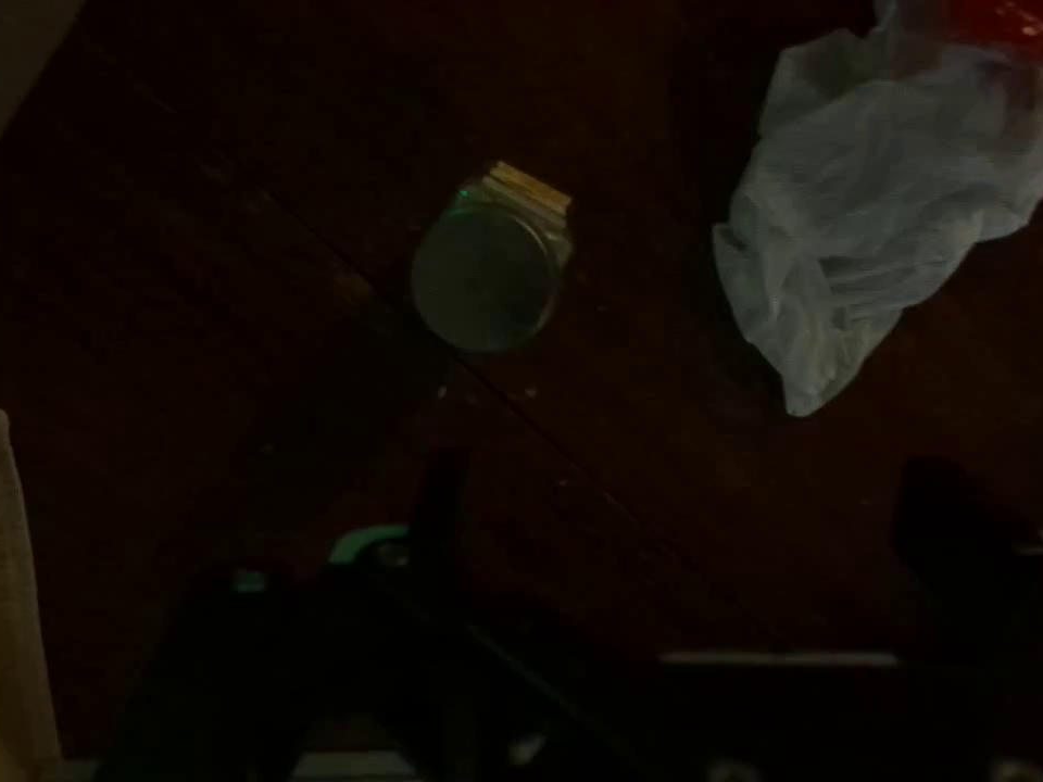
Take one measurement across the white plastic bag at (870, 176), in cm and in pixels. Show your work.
Physical size ~ 10.5 cm
Endpoints: (775, 71), (954, 268)
Apparent size = sqrt((954 - 775)**2 + (268 - 71)**2) = 266 px
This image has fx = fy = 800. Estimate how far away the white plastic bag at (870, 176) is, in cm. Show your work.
Depth = focal length * physical size / apparent size = 800 * 10.5 / 266 = 31.6 cm
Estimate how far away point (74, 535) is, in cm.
39.4
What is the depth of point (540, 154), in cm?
31.6
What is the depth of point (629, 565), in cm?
38.5
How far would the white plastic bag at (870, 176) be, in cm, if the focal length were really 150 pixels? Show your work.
Depth = focal length * physical size / apparent size = 150 * 10.5 / 266 = 5.9 cm
